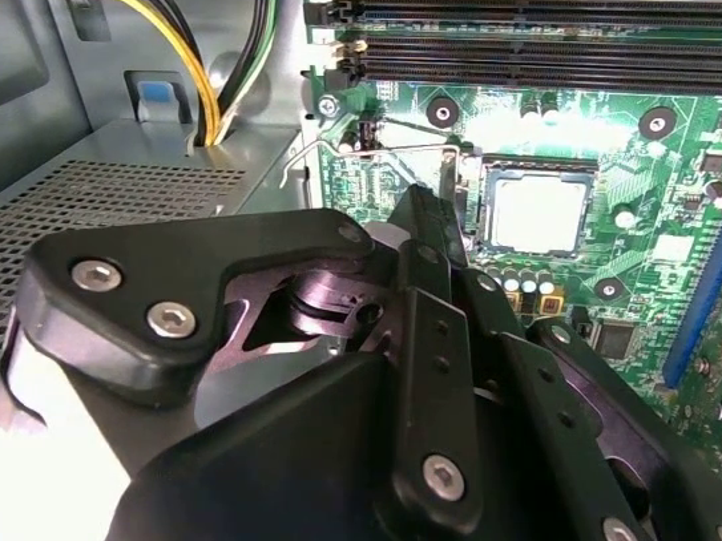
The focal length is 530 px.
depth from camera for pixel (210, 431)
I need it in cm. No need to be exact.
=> ~7 cm
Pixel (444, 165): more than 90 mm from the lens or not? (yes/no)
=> yes
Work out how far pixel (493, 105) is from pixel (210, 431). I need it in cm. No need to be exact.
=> ~16 cm
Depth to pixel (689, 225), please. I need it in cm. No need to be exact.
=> ~20 cm
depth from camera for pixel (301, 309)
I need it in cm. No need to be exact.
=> ~11 cm
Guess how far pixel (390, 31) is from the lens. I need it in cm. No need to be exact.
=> ~18 cm
